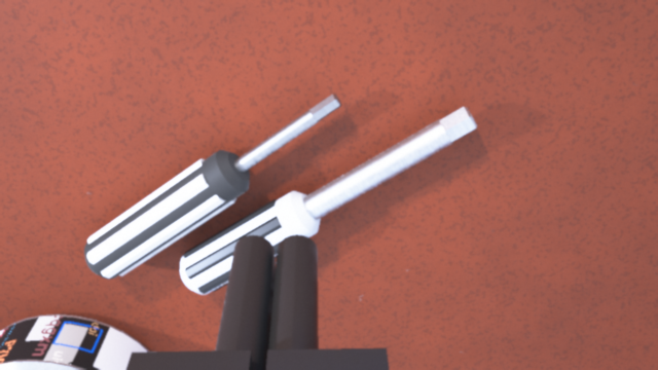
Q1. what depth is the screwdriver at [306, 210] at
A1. 22.8 cm

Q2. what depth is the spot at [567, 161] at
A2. 23.3 cm

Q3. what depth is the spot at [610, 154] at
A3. 23.1 cm

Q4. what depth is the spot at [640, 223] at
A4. 24.7 cm

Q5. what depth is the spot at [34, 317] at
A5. 27.0 cm

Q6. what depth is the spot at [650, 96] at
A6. 21.9 cm

